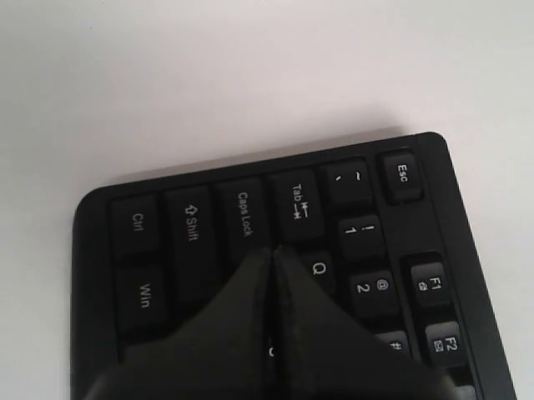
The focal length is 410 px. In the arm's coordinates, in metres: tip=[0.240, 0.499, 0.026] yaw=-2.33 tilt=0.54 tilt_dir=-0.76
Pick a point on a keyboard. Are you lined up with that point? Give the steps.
Keyboard: at (371, 212)
Going straight down, the gripper lands at: (268, 290)
Offset right in the picture ≈ 0.035 m
Offset up in the picture ≈ 0.028 m
Picture right, in the arm's axes = (cos(yaw), sin(yaw)) = (cos(-2.33), sin(-2.33)) = (-0.688, -0.725)
Picture up, in the arm's axes = (-sin(yaw), cos(yaw)) = (0.725, -0.688)
Move = offset right · picture right + offset up · picture up = 0.035 · (-0.688, -0.725) + 0.028 · (0.725, -0.688) = (-0.004, -0.045) m
Goal = tip + move = (0.240, 0.499) + (-0.004, -0.045) = (0.236, 0.454) m
Length of the move = √((-0.004)² + (-0.045)²) = 0.045 m
Lined up (within 0.02 m)? 0.045 ≥ 0.02, so no
